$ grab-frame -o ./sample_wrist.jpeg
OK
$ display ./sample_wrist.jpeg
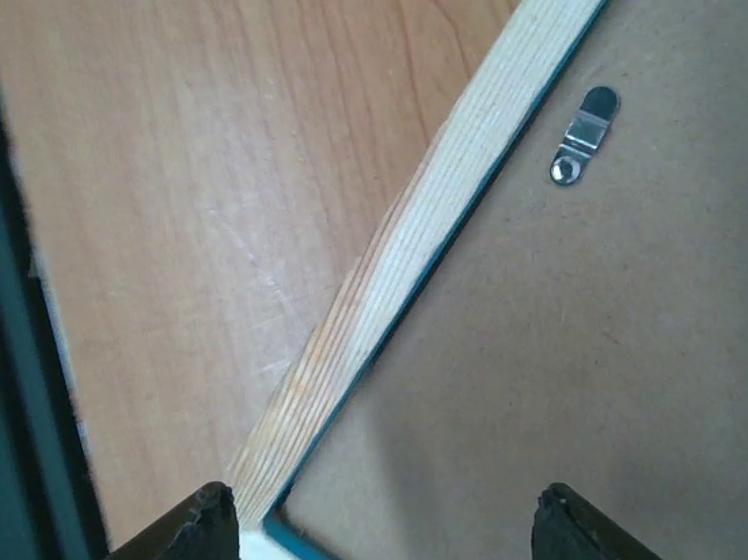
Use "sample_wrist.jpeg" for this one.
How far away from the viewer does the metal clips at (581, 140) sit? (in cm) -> 12.2
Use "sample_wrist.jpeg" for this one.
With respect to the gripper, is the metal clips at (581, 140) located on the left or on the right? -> right
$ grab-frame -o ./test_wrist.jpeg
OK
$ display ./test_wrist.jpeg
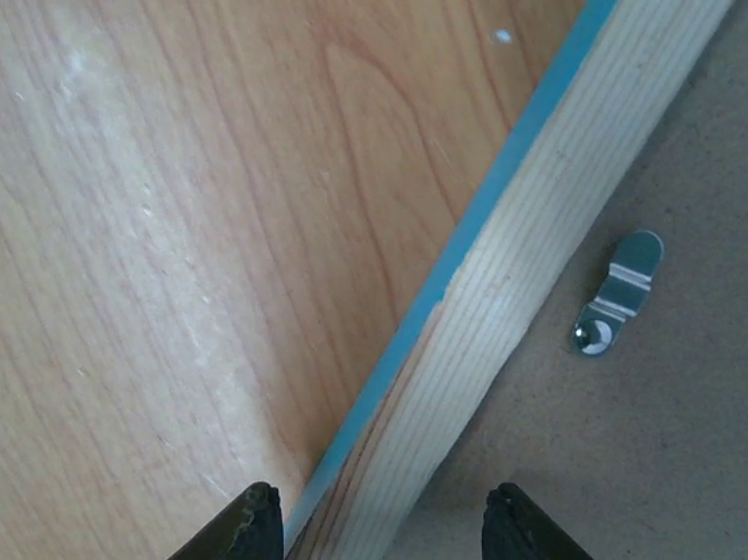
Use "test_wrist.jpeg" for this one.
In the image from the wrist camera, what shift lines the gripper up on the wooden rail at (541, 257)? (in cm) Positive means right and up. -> +2.6, +4.2
